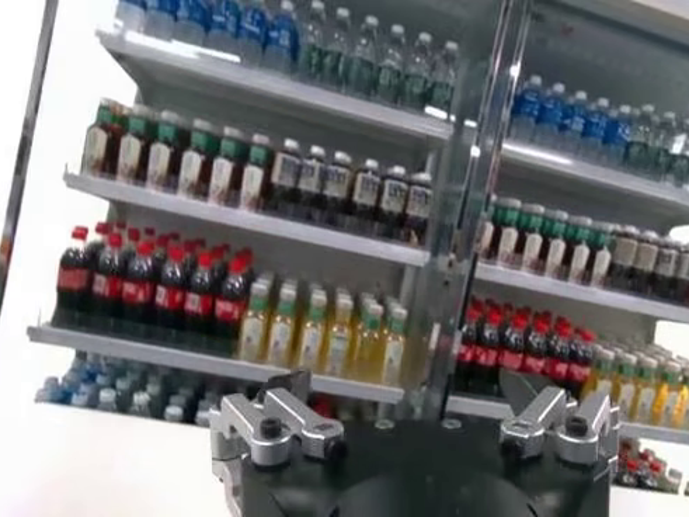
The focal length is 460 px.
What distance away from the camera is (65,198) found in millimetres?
1575

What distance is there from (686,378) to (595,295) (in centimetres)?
39.7

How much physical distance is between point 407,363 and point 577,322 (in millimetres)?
780

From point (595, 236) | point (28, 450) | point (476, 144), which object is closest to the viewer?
point (28, 450)

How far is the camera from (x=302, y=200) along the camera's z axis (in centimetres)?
119.1

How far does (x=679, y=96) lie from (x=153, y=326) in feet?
5.89

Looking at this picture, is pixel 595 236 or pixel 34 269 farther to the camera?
pixel 34 269

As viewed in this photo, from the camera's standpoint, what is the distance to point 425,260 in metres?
1.17

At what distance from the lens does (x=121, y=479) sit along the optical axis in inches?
19.60

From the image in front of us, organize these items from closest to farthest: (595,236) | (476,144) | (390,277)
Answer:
(476,144) < (595,236) < (390,277)

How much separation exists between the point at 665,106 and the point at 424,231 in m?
1.07

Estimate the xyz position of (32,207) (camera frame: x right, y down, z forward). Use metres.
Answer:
(-1.017, -0.167, 1.597)

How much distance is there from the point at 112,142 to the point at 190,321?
0.46m

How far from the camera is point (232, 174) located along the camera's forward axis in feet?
3.83

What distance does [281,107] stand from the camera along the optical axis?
1307 mm

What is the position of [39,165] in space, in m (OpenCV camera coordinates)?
(-0.989, -0.304, 1.588)

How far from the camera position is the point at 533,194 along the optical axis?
1513 millimetres

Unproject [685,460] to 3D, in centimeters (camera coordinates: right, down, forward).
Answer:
(143.5, 84.8, 179.7)

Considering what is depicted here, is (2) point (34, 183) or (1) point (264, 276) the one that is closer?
(1) point (264, 276)

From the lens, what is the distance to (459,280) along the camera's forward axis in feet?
3.52

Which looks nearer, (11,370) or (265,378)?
(265,378)

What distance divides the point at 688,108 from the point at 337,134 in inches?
48.86

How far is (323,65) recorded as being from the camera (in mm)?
1207
